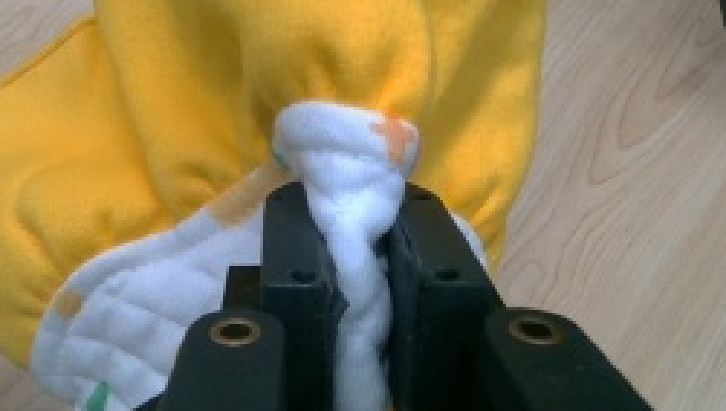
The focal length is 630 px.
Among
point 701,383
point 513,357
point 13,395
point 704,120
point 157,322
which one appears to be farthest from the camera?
point 704,120

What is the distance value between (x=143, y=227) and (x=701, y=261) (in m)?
0.26

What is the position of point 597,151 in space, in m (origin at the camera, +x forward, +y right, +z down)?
(0.321, 0.112, -0.026)

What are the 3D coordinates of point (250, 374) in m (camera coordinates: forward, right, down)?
(0.063, -0.012, 0.017)

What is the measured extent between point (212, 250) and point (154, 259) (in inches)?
0.57

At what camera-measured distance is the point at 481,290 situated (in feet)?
0.25

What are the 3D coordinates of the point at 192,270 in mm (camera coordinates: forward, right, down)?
(111, -31, 12)

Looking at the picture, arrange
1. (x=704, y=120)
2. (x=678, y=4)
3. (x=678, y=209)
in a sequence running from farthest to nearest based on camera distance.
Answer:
(x=678, y=4)
(x=704, y=120)
(x=678, y=209)

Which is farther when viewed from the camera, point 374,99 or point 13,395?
point 13,395

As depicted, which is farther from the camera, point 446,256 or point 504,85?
point 504,85

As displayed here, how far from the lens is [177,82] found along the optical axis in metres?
0.12

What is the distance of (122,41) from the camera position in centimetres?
12.3

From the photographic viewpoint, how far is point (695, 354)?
282 millimetres

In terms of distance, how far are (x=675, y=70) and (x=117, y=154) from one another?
31.3 cm

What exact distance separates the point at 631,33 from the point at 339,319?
1.091 ft

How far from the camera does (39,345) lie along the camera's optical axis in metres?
0.13

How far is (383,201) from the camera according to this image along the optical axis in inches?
3.43

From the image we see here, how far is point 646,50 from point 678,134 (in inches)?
2.10

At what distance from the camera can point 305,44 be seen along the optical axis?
81 mm

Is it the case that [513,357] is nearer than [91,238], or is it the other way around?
[513,357]

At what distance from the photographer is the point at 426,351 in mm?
79

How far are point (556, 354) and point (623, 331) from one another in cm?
23.2

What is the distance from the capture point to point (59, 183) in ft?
0.42
